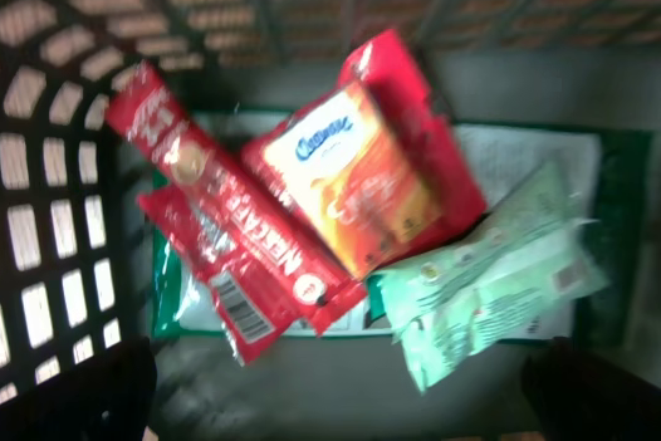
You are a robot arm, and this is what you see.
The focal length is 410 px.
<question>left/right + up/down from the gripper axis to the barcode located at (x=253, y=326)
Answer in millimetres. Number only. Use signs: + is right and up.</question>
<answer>-49, -79</answer>
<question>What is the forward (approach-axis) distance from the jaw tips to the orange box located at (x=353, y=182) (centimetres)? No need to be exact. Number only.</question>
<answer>9</answer>
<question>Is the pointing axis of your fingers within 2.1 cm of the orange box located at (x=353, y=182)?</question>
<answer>Yes.</answer>
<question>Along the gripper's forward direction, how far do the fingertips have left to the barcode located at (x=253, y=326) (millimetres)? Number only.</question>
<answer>102</answer>
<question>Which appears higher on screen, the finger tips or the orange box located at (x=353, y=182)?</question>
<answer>The orange box located at (x=353, y=182).</answer>
